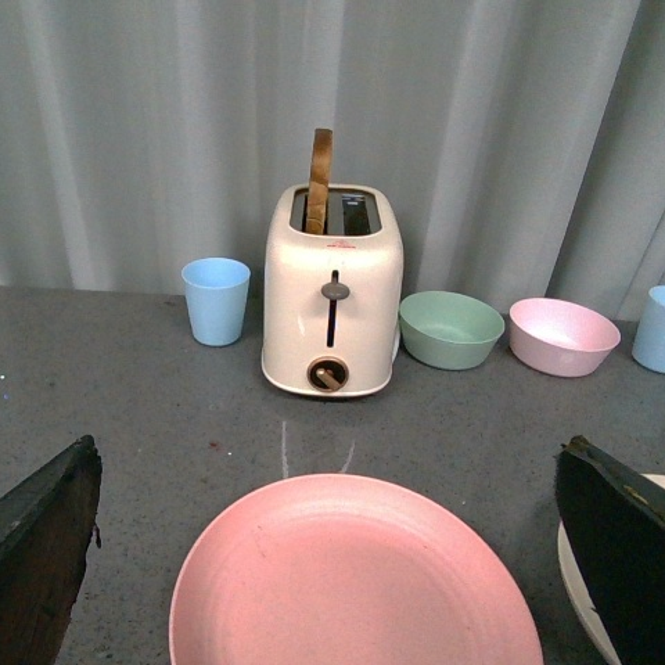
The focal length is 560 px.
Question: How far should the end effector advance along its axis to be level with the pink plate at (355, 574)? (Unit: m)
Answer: About 0.182 meters, forward only.

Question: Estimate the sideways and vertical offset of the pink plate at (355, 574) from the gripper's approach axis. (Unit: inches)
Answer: Shift 1.9 inches to the right and 10.8 inches down.

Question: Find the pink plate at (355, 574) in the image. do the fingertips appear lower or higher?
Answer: The fingertips are higher in the image.

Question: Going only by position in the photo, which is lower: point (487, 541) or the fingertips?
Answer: Point (487, 541) is lower in the photo.

